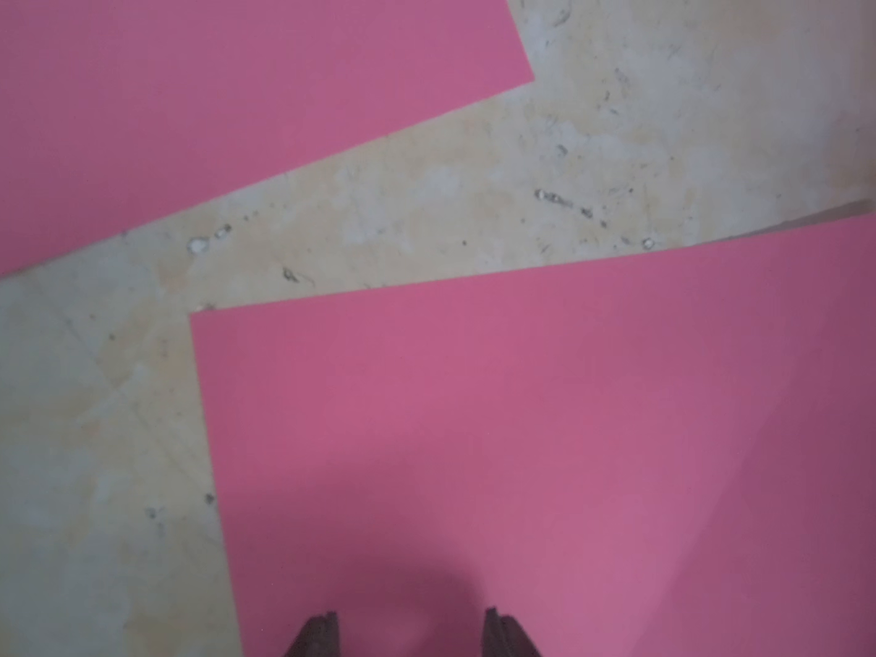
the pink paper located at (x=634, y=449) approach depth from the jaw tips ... 2.6 cm
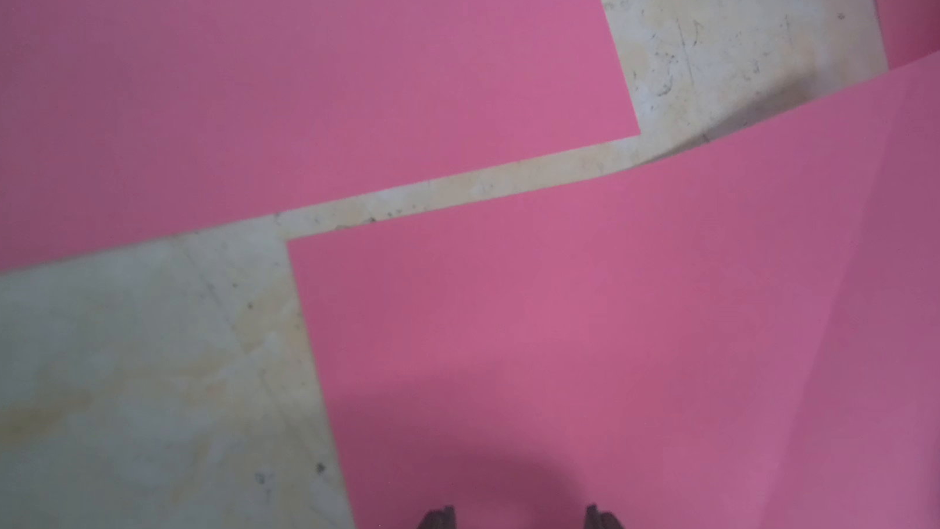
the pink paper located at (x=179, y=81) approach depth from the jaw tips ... 3.6 cm
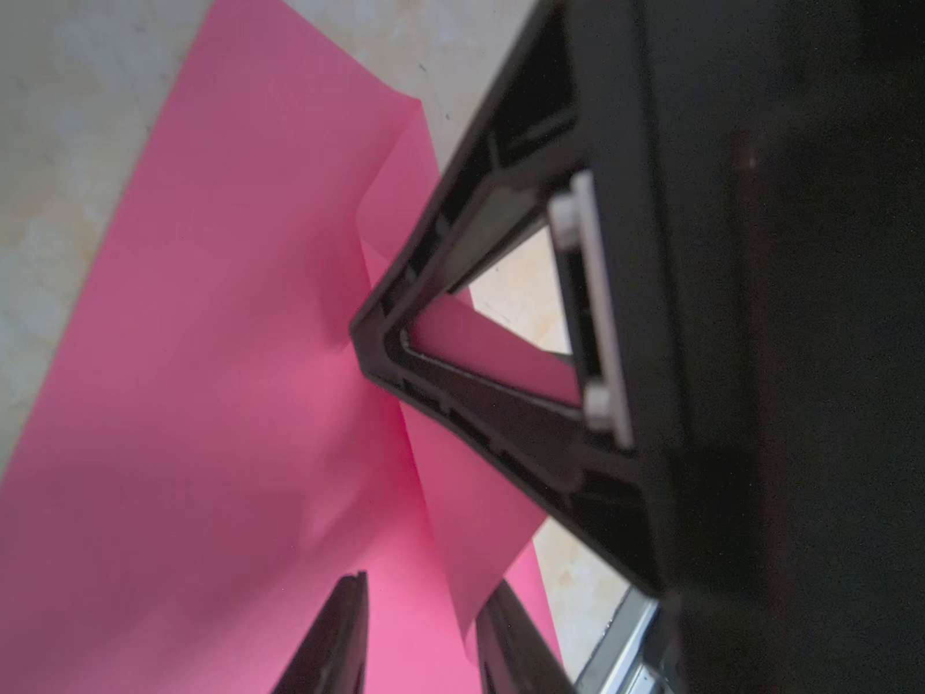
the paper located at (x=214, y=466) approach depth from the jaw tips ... 1.7 cm
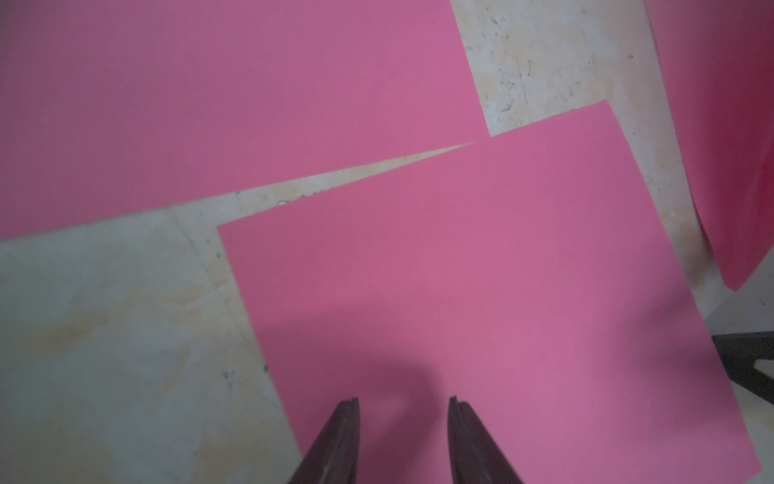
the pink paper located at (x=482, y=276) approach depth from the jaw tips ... 3.1 cm
